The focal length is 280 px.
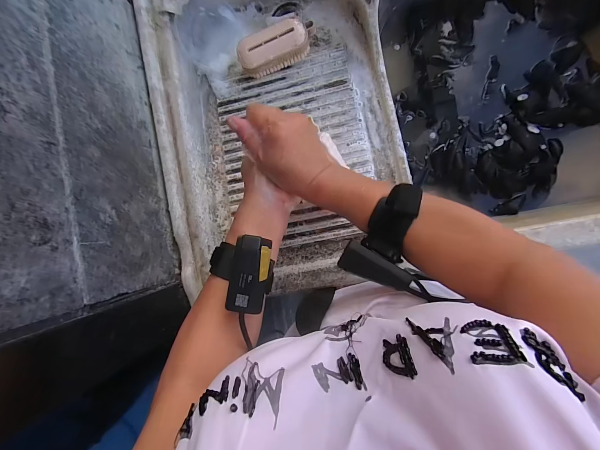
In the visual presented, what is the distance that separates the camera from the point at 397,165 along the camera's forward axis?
0.45 meters

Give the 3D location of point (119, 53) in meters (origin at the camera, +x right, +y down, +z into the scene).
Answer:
(-0.271, -0.257, 0.425)

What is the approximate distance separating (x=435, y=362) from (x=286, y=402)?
91 millimetres

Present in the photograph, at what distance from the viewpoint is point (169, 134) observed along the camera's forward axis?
0.47 metres

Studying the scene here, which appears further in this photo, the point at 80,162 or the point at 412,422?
the point at 80,162

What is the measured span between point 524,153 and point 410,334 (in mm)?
519

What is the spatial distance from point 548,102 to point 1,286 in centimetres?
78.6

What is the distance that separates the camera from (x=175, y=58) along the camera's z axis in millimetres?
484

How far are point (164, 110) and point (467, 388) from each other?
525 mm

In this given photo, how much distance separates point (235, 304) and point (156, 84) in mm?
412

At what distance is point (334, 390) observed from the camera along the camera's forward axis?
179mm

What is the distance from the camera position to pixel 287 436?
0.16 m

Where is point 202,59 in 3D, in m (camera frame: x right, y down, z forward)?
(-0.185, -0.313, 0.535)

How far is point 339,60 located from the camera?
0.50m

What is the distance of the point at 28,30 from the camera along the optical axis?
0.953 feet

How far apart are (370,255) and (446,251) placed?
0.07 m

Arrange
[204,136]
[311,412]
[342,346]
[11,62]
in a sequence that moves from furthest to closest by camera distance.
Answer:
[204,136]
[11,62]
[342,346]
[311,412]

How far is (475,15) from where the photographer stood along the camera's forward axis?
0.53 metres

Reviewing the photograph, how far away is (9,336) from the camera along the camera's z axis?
0.23m

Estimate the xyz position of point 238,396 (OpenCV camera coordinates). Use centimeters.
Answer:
(-3.9, 10.7, 17.7)

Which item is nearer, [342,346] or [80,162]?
[342,346]

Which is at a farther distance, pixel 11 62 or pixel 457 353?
pixel 11 62

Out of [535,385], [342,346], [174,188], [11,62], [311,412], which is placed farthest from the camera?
[174,188]
